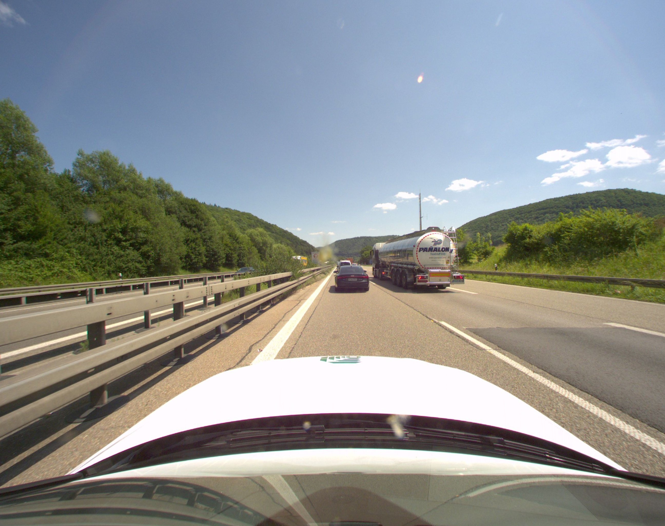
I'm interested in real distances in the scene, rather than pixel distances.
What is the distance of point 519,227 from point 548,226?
2.82 metres

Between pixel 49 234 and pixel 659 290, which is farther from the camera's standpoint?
pixel 49 234

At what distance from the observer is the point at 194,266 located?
40.2 meters

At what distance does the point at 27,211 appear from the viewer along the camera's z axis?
2044cm

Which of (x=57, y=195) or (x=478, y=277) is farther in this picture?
(x=57, y=195)

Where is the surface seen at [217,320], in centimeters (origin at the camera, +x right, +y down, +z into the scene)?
(-215, 104, 445)

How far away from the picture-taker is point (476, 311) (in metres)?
7.55

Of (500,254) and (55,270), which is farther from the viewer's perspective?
(500,254)

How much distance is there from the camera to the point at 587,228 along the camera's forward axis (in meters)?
16.8

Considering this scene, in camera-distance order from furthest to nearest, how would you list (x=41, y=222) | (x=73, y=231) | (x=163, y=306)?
1. (x=73, y=231)
2. (x=41, y=222)
3. (x=163, y=306)

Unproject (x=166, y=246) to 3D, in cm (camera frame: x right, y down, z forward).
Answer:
(-2126, -188, 3097)

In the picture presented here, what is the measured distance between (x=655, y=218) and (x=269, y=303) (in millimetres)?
22122

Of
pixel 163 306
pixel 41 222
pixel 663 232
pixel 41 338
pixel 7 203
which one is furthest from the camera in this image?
pixel 41 222

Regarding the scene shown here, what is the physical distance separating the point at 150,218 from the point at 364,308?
33.8 meters

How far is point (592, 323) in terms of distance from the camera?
6016mm

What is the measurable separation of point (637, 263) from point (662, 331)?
40.5 ft

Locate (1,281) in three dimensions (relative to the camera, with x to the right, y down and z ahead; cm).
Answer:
(-2370, 136, 1757)

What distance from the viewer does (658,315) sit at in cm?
683

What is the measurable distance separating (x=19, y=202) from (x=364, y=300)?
29.2 m

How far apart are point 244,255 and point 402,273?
178 ft

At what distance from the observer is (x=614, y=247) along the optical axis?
15.5 metres

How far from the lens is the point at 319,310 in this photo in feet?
27.2

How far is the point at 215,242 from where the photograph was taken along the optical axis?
154 feet
